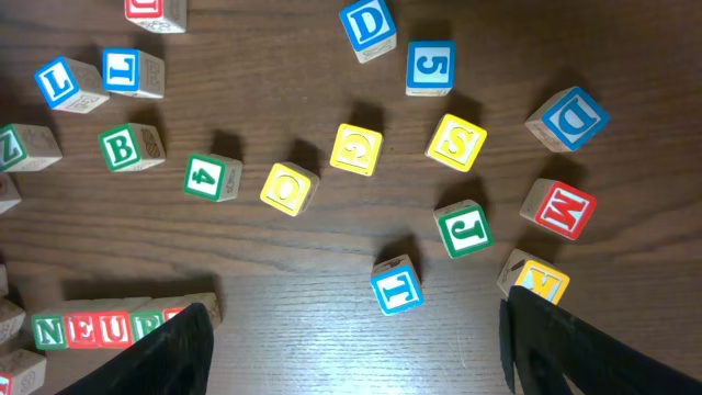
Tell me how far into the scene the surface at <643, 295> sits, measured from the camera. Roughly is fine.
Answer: Roughly 26cm.
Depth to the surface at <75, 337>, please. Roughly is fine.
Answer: It's about 29cm away.
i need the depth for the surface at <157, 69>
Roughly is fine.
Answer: Roughly 28cm from the viewpoint.
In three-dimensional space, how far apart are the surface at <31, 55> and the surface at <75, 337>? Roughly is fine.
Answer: Looks like 24cm.
